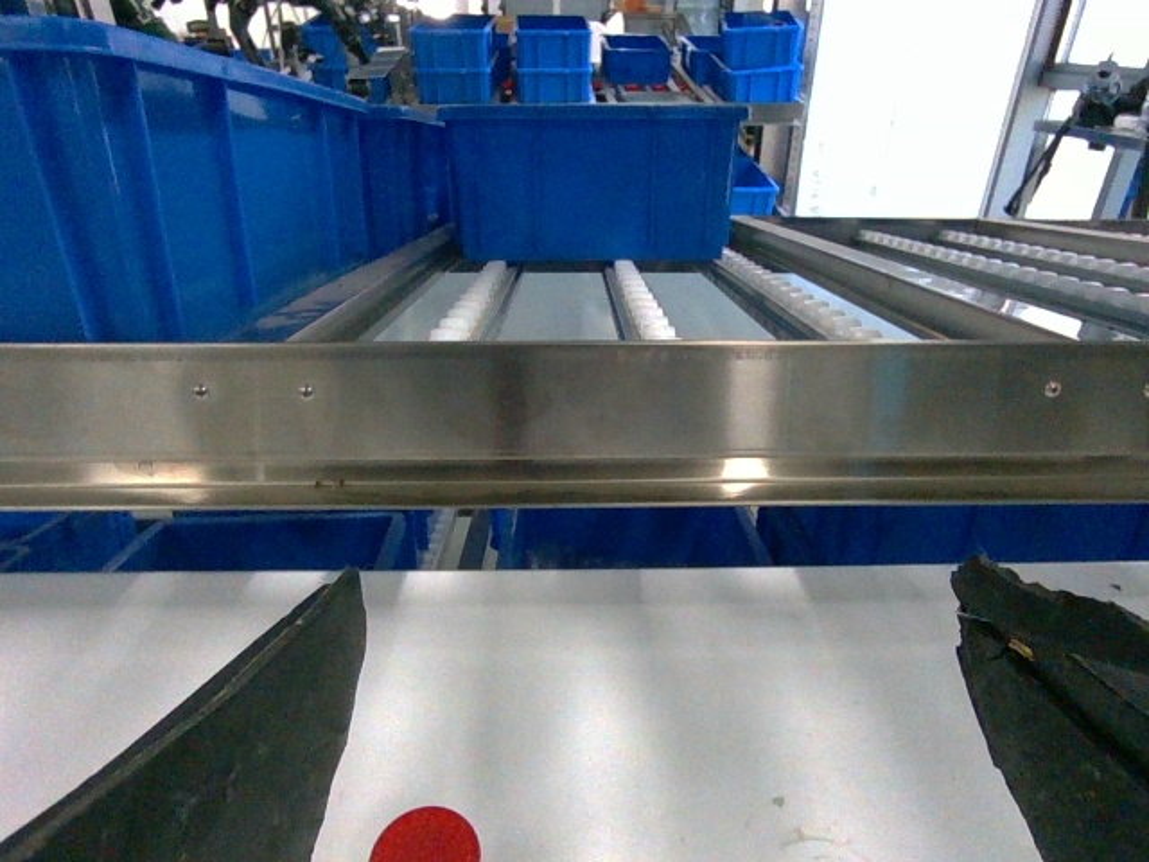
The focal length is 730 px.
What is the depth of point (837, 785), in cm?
35.7
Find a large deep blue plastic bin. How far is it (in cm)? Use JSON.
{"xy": [552, 180], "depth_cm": 83.3}
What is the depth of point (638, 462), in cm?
40.4
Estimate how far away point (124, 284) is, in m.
0.38
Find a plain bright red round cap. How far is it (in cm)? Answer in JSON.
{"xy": [433, 834], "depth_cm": 32.4}
